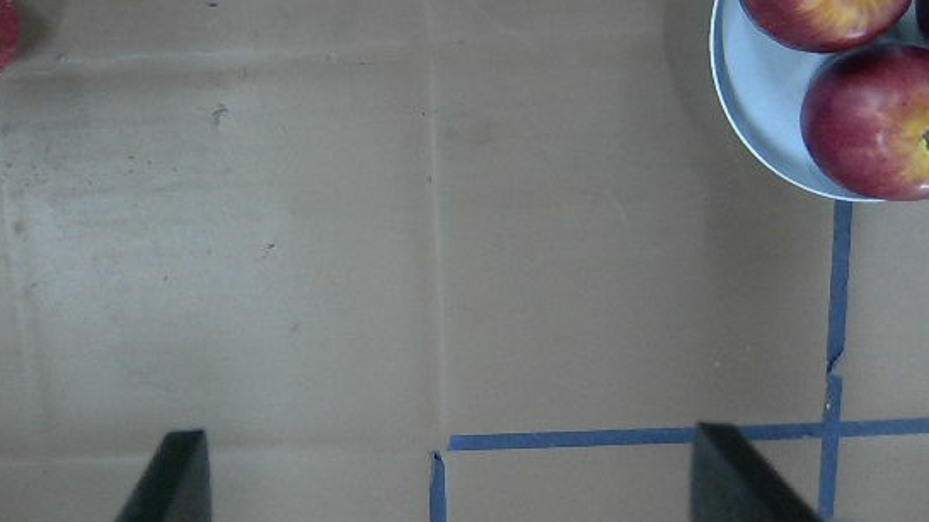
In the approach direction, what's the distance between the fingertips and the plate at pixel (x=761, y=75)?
about 0.276 metres

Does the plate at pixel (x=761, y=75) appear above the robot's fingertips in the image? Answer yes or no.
yes

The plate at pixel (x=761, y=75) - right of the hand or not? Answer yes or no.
yes

